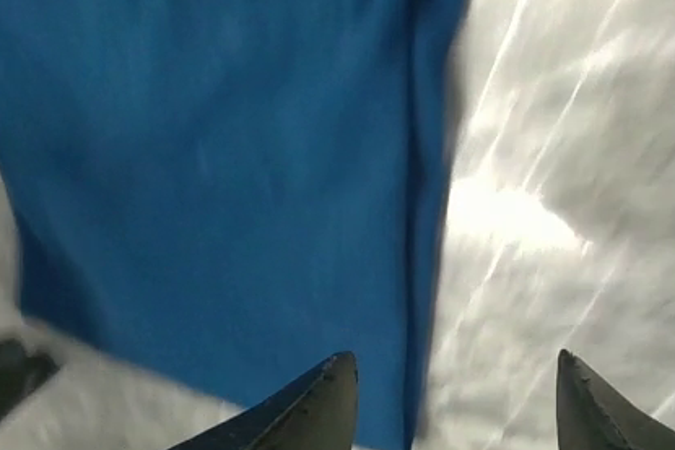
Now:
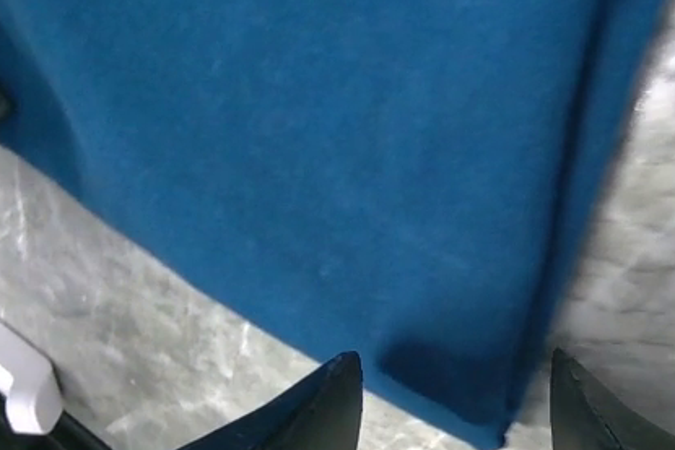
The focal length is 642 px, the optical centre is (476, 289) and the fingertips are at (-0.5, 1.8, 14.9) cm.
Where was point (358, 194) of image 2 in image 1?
[298, 310]
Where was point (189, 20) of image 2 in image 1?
[183, 221]
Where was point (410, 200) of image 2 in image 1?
[330, 308]
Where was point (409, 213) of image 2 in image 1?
[330, 315]
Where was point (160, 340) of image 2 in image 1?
[146, 447]
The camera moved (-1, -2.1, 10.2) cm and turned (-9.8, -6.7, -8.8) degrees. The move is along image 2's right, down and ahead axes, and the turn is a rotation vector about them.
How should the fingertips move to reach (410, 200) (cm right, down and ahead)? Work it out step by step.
Same point in image 1: (330, 308)
Lens distortion: small, but the point shifts too little to triangulate reliably
Depth by eye ≈ 14.5 cm
Right of the camera = (x - centre x) · depth / focal length = (410 - 476) · 14.5 / 642 = -1.5 cm
Down from the camera = (y - centre y) · depth / focal length = (200 - 289) · 14.5 / 642 = -2.0 cm
Offset = (right, down, depth) - fingertips = (-1.5, -2.0, 14.5) - (-0.5, 1.8, 14.9) = (-1.0, -3.8, -0.4) cm
Is that point where the fingertips would close? no
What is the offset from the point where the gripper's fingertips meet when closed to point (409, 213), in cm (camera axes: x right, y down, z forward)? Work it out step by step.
Same point in image 1: (330, 315)
Lens distortion: small, but the point shifts too little to triangulate reliably
Depth by eye ≈ 14.7 cm
Right of the camera = (x - centre x) · depth / focal length = (409 - 476) · 14.7 / 642 = -1.5 cm
Down from the camera = (y - centre y) · depth / focal length = (213 - 289) · 14.7 / 642 = -1.7 cm
Offset = (right, down, depth) - fingertips = (-1.5, -1.7, 14.7) - (-0.5, 1.8, 14.9) = (-1.0, -3.5, -0.2) cm
Is that point where the fingertips would close? no
